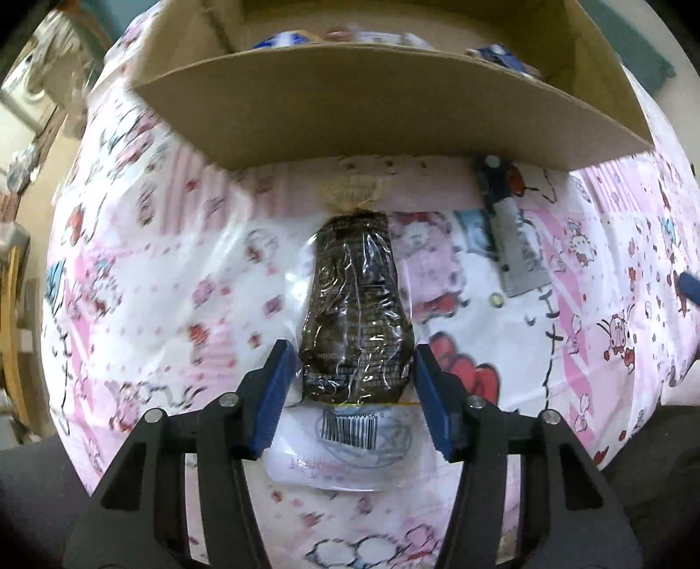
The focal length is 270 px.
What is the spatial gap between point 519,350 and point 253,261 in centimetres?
14.8

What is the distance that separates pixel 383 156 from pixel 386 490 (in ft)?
0.59

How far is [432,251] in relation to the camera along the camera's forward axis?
133 mm

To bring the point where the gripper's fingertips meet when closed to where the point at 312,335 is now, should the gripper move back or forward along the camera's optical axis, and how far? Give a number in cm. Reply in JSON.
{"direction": "back", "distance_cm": 1.9}

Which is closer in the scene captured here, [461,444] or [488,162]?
[461,444]

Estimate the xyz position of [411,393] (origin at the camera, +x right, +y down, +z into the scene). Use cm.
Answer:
(2.7, 5.1, 11.2)

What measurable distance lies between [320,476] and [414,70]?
0.571 ft

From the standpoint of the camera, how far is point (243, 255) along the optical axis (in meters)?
0.13

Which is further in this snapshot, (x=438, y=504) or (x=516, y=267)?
(x=516, y=267)

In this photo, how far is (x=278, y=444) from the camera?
104 mm

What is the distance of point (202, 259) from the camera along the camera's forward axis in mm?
126

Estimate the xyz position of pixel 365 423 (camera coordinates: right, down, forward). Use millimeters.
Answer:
(6, 62, 106)

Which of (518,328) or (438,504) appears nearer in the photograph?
(438,504)

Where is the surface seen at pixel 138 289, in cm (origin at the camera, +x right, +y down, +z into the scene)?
(-12.3, 0.5, 11.9)

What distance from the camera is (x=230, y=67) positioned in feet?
0.21

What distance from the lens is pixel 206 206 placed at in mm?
132

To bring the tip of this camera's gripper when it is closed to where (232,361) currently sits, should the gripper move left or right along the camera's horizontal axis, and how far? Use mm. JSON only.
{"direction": "left", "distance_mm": 56}

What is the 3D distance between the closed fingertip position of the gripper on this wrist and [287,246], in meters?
0.06

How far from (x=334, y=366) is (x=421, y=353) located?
0.04 meters

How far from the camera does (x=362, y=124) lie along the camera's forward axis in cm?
12.0

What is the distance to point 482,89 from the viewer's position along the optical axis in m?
0.08

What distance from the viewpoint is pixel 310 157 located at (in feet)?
0.47

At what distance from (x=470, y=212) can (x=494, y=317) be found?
0.06m

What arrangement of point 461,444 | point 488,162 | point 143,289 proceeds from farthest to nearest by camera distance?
point 488,162
point 143,289
point 461,444

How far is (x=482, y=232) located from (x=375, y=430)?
117mm

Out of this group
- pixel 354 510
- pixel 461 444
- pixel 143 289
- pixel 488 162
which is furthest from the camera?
pixel 488 162

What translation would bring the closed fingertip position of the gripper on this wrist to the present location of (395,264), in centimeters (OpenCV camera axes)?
(2.2, -4.3, 0.1)
